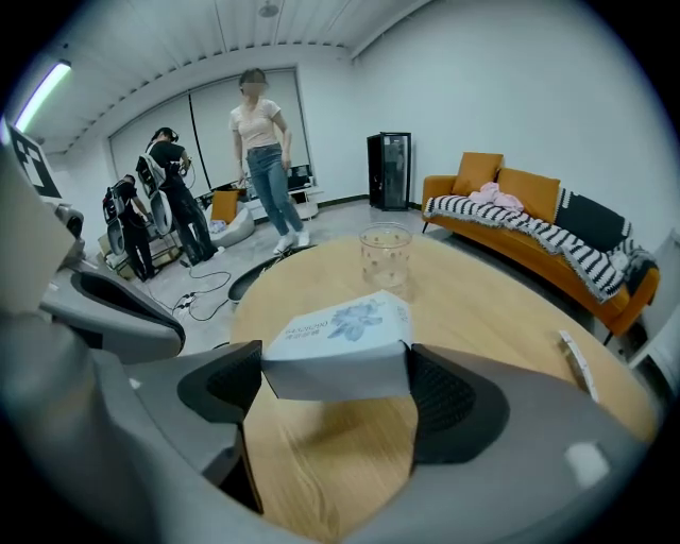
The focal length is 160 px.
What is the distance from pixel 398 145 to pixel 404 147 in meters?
0.08

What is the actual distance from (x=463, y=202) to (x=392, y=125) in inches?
70.05

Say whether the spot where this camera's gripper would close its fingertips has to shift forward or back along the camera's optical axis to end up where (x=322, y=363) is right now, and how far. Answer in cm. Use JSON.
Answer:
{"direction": "back", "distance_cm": 3.1}

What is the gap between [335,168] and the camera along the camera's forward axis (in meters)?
2.57

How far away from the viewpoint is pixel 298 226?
4.729 feet

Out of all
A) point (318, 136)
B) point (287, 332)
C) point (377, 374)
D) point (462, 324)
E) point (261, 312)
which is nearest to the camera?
point (377, 374)

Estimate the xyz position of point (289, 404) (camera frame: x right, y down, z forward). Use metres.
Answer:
(-0.053, 0.147, 0.139)

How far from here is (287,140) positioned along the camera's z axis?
1.07 m

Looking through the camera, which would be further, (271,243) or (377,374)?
(271,243)

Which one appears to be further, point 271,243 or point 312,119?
point 312,119

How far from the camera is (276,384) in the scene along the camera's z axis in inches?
3.30

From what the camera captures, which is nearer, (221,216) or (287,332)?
(287,332)

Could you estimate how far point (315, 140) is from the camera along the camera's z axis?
222.0 cm

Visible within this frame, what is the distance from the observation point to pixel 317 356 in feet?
0.25

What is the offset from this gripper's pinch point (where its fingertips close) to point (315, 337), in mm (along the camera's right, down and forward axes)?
(-7, -11, -12)

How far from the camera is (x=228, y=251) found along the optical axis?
5.794ft

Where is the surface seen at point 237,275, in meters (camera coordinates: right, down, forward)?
(-0.870, 0.061, 1.258)

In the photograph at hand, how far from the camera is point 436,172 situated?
1586 millimetres

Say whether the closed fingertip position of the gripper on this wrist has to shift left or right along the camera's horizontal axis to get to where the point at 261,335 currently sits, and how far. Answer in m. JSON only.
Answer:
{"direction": "left", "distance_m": 0.109}

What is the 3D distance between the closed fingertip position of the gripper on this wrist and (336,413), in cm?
9.6

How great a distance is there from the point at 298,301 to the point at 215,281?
4.614 feet

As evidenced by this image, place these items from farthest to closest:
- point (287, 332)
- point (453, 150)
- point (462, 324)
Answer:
1. point (453, 150)
2. point (462, 324)
3. point (287, 332)

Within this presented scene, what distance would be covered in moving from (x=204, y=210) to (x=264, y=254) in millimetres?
1839

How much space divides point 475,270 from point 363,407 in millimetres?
319

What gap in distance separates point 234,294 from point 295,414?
3.420ft

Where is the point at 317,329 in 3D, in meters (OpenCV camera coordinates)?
(-0.014, 0.040, 0.100)

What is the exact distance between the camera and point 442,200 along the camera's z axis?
1.10 m
